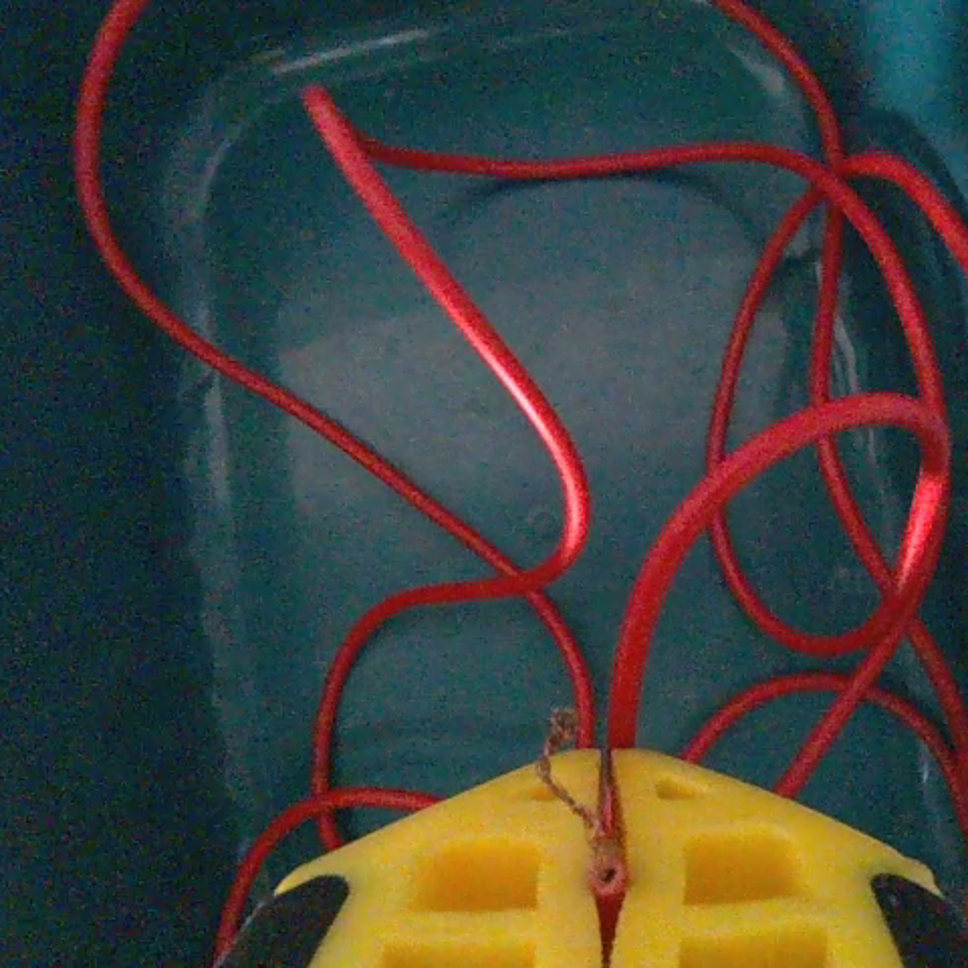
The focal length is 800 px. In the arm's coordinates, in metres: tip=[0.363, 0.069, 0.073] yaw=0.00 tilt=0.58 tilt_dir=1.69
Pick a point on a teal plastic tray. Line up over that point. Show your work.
Teal plastic tray: pixel (170, 555)
Spot straight below the gripper: (620, 715)
Gap right in the image ≈ -0.085 m
Gap up in the image ≈ 0.030 m
Image right, in the arm's axes = (cos(yaw), sin(yaw)) = (cos(0.00), sin(0.00)) = (1.000, 0.000)
Image up, in the arm's axes = (-sin(yaw), cos(yaw)) = (0.000, 1.000)
Move = gap right × image right + gap up × image up = -0.085 × (1.000, 0.000) + 0.030 × (0.000, 1.000) = (-0.085, 0.030) m
Goal = tip + move = (0.363, 0.069) + (-0.085, 0.030) = (0.278, 0.099) m
Distance to move = √((-0.085)² + 0.030²) = 0.090 m
Lined up before moving (within 0.02 m)? 0.090 ≥ 0.02, so no
